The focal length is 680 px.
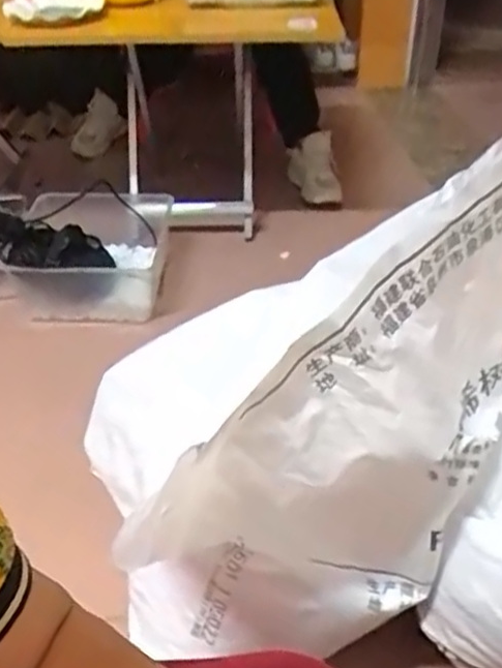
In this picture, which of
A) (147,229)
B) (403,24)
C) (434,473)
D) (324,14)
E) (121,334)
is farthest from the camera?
(403,24)

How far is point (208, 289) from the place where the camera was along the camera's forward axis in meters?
1.819

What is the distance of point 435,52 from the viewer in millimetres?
2086

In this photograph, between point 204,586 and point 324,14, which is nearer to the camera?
point 204,586

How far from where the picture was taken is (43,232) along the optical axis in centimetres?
135.1

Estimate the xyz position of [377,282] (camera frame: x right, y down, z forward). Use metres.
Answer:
(0.092, -0.038, 0.499)

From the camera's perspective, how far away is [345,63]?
7.371 feet

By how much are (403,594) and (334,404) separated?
0.972 feet

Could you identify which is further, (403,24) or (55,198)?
(403,24)

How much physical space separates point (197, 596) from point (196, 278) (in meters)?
1.192

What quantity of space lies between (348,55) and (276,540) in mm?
1898

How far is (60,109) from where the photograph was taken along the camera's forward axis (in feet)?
6.474

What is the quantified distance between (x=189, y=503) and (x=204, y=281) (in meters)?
1.330

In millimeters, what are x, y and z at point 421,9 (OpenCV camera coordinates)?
(554, -1053, 2179)

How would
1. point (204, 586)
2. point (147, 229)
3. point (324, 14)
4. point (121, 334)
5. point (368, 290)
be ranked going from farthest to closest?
1. point (147, 229)
2. point (121, 334)
3. point (324, 14)
4. point (204, 586)
5. point (368, 290)

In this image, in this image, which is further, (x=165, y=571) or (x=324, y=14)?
(x=324, y=14)

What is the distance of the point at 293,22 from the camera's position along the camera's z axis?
3.810 ft

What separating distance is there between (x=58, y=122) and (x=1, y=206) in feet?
2.093

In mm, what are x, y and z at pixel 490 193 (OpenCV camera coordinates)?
(179, -105, 511)

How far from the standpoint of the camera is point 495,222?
540mm

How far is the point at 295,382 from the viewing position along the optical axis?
0.484m

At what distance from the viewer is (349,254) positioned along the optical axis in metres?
0.693

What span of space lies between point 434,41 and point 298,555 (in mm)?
1906
